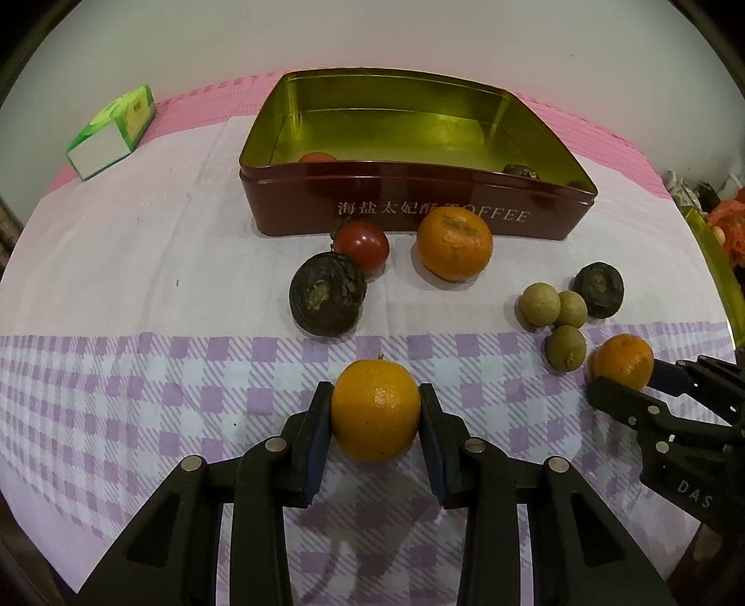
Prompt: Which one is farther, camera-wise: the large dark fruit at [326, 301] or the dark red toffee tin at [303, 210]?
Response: The dark red toffee tin.

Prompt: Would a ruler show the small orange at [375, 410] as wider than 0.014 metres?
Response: Yep.

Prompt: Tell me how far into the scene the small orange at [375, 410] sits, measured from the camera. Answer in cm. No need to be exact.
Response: 9 centimetres.

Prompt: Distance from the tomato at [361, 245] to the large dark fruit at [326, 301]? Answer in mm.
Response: 34 millimetres.

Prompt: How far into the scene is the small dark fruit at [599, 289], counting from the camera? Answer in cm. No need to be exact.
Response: 14 centimetres.

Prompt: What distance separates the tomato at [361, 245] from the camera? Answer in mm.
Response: 136 millimetres.

